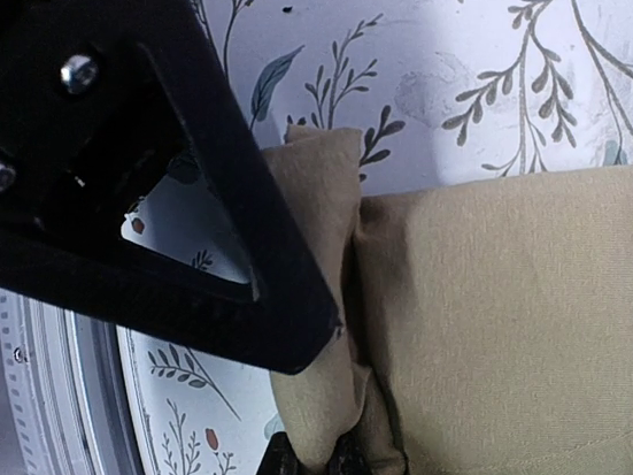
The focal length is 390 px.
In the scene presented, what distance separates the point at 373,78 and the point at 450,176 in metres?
0.04

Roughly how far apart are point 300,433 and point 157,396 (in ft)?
0.29

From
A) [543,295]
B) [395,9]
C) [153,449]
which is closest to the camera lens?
[543,295]

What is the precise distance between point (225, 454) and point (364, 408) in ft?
0.21

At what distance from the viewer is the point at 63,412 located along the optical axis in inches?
6.77

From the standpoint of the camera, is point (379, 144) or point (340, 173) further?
point (379, 144)

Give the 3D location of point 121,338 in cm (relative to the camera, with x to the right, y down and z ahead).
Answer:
(-8.3, 4.3, 14.9)

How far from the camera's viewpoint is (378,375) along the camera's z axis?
94mm

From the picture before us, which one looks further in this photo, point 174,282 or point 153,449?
point 153,449

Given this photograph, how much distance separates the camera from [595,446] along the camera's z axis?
66 mm

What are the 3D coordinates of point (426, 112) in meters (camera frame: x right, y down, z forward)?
(0.030, -0.034, 0.099)

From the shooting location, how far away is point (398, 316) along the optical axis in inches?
3.62

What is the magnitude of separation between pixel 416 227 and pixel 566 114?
50 millimetres

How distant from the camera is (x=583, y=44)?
80 mm

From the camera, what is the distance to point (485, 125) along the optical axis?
92mm

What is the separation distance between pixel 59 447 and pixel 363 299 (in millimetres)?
214

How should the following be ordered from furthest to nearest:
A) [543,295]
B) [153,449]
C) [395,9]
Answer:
1. [153,449]
2. [395,9]
3. [543,295]

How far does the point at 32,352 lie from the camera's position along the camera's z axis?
18.8cm

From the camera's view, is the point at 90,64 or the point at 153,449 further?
the point at 153,449

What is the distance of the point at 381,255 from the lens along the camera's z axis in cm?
9.4

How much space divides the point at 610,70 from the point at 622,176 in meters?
0.03

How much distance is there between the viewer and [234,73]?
129 mm

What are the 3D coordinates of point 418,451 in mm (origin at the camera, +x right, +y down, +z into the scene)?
(27, 55, 88)
